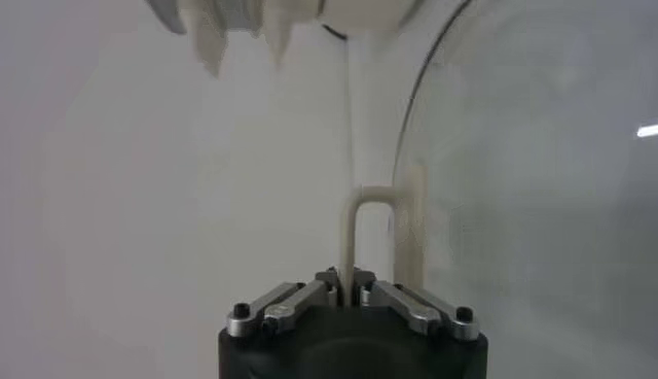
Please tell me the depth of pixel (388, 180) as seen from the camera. 40.1 centimetres
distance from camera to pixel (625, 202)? 13.3 centimetres
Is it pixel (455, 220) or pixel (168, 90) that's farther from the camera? pixel (168, 90)
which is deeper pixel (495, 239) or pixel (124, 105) pixel (124, 105)
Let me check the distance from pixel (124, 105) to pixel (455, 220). 53.9 centimetres
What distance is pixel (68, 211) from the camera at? 53.4 centimetres
